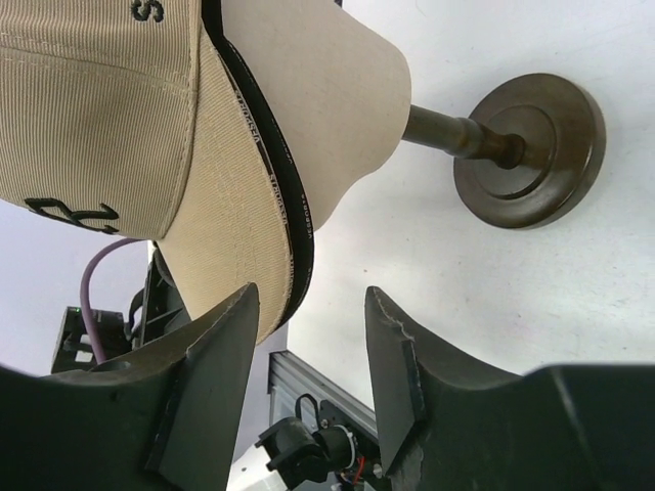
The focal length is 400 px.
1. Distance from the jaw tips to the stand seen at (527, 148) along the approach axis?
Around 243 mm
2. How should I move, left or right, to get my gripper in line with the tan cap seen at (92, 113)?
Left
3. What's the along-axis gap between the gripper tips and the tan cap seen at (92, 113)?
Around 60 mm
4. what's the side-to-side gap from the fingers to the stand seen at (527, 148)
Right 200 mm
